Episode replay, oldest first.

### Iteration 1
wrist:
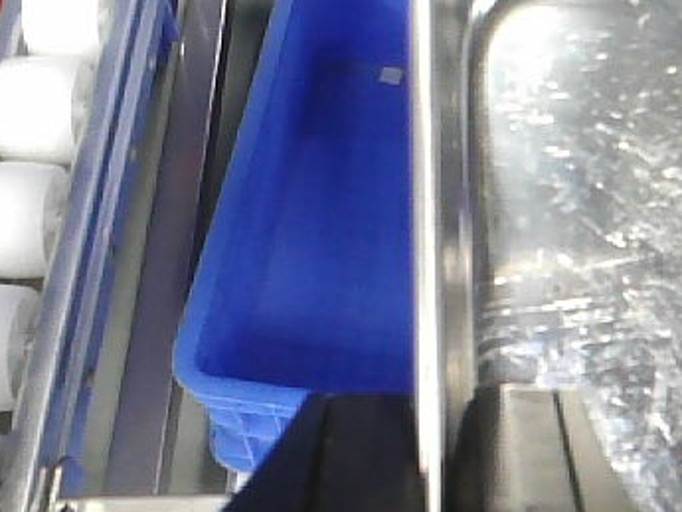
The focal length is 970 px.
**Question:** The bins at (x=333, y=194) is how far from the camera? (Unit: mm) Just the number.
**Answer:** 835

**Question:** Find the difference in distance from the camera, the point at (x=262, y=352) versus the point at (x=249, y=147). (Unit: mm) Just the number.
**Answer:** 188

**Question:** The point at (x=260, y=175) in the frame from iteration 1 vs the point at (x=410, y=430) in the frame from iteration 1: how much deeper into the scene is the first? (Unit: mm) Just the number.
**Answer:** 559

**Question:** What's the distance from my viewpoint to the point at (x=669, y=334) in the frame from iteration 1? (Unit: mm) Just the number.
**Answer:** 171


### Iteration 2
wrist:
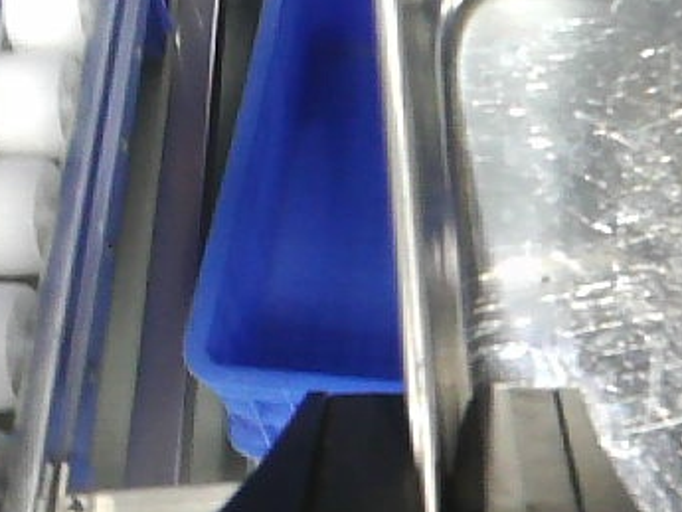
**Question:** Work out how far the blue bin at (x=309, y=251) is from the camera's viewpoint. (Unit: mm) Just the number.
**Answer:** 802

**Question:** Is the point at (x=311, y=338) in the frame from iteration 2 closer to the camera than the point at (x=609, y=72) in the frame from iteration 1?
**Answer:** nope

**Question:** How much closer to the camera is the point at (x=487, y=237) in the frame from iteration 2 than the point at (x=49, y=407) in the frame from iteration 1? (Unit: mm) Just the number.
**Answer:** 75

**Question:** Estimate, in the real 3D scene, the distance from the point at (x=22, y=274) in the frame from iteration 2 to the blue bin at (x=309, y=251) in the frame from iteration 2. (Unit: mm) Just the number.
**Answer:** 551

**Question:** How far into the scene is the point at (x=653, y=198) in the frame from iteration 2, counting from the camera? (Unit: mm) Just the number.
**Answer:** 175

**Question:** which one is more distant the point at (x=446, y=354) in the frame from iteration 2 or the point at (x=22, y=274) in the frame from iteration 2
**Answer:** point at (x=22, y=274) in the frame from iteration 2

